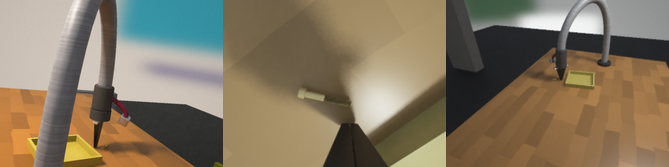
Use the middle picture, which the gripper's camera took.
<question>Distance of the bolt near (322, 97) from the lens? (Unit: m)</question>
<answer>0.089</answer>
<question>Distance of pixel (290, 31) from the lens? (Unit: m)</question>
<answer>0.081</answer>
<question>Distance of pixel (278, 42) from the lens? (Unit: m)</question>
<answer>0.083</answer>
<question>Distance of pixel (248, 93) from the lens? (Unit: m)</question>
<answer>0.096</answer>
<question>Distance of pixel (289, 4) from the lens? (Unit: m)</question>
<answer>0.076</answer>
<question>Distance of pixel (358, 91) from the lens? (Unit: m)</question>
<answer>0.093</answer>
